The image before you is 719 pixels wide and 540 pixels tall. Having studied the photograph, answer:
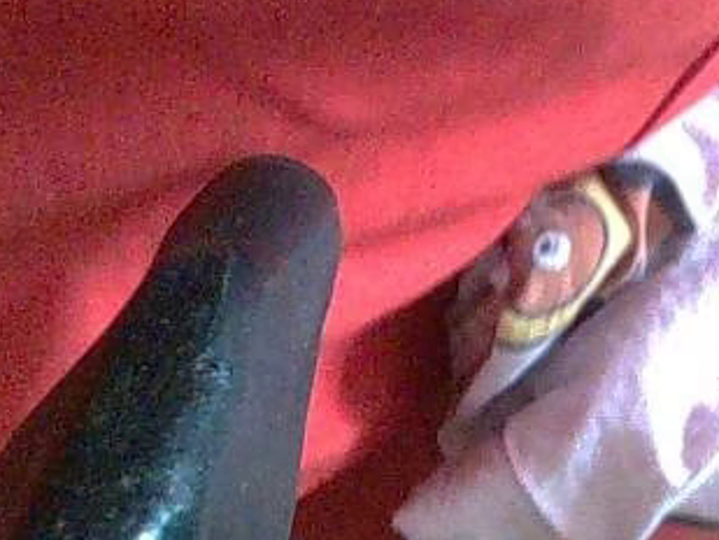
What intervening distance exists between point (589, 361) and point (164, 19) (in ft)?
0.815

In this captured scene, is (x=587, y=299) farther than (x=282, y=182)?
Yes

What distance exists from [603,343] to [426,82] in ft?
0.697

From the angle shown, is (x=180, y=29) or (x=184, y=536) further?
(x=180, y=29)

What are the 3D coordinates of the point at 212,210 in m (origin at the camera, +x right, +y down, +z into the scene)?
(-0.014, -0.006, 0.090)

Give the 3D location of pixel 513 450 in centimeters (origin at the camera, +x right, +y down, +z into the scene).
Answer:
(5.2, 6.2, 32.8)

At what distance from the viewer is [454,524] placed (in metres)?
0.349

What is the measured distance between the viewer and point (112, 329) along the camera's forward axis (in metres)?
0.074

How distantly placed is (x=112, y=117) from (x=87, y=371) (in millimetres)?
47

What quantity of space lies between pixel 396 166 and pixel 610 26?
0.133 feet

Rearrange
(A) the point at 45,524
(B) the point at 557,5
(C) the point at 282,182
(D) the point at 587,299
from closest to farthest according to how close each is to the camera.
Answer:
(A) the point at 45,524, (C) the point at 282,182, (B) the point at 557,5, (D) the point at 587,299

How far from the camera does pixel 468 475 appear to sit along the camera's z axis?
33.7 cm

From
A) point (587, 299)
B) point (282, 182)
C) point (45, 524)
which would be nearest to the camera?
point (45, 524)

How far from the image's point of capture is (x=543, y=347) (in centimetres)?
31.6

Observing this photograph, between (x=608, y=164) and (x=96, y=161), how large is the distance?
223mm

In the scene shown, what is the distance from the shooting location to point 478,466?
0.335 metres

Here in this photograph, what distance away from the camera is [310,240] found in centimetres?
9.1

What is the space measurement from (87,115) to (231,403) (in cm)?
5.2

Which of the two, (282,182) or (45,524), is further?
(282,182)

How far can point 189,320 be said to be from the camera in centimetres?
7.2

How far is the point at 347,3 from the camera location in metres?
0.107

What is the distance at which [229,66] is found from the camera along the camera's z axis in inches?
4.38

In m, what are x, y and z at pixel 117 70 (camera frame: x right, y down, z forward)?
(-0.026, -0.022, 0.104)
